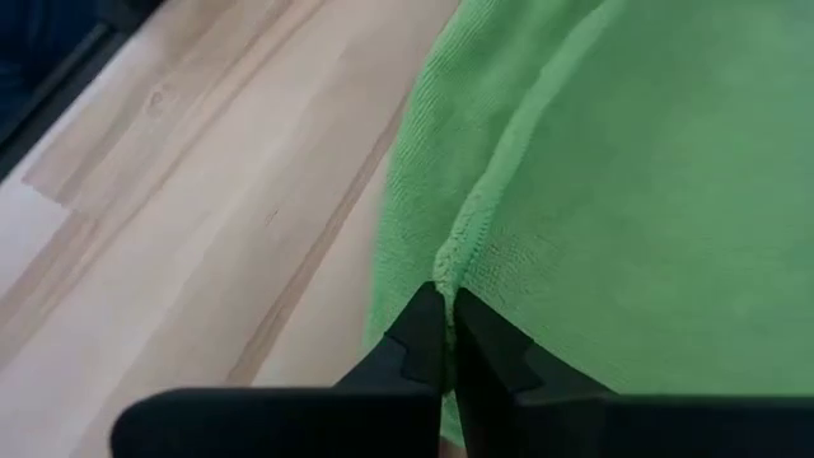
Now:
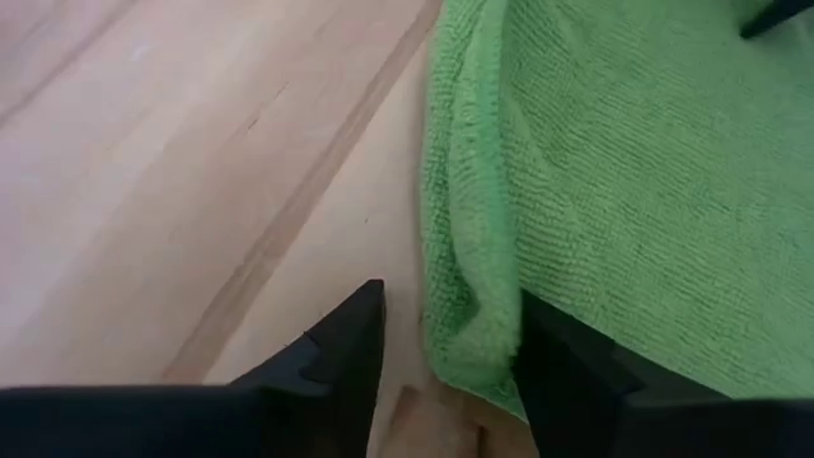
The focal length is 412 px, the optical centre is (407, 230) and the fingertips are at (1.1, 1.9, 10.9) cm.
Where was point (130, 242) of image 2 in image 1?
[192, 311]
